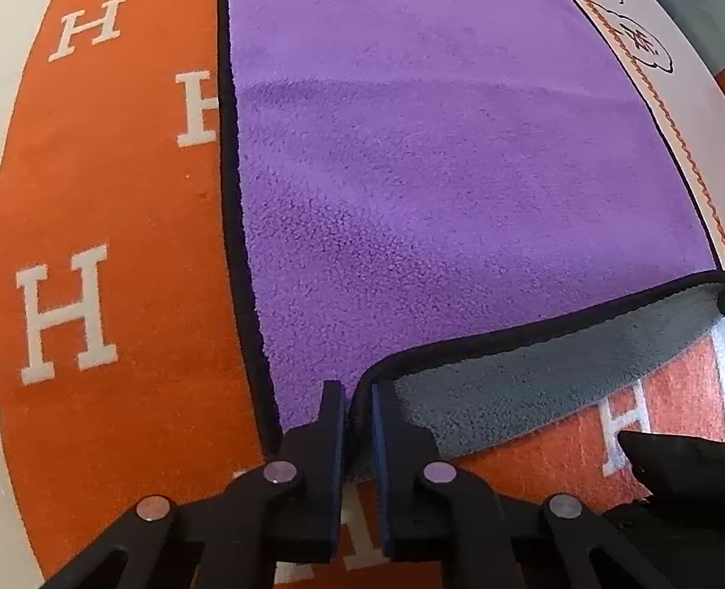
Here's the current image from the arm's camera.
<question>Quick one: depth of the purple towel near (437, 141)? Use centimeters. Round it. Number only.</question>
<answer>17</answer>
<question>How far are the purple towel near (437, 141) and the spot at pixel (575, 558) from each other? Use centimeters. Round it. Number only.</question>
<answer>16</answer>
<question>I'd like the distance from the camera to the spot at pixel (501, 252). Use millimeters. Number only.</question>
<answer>161</answer>
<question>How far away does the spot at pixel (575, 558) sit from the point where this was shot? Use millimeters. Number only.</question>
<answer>53</answer>
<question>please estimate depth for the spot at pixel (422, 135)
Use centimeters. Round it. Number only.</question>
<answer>17</answer>
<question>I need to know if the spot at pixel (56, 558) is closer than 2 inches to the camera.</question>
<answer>nope</answer>
